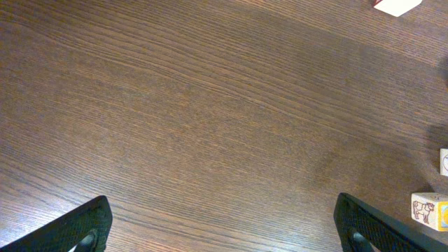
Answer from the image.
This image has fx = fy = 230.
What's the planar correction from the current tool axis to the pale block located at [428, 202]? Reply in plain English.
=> Move 21.7 centimetres right and 10.5 centimetres down.
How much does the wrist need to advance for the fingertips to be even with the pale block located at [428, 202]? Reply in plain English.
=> I'd say 10.8 centimetres.
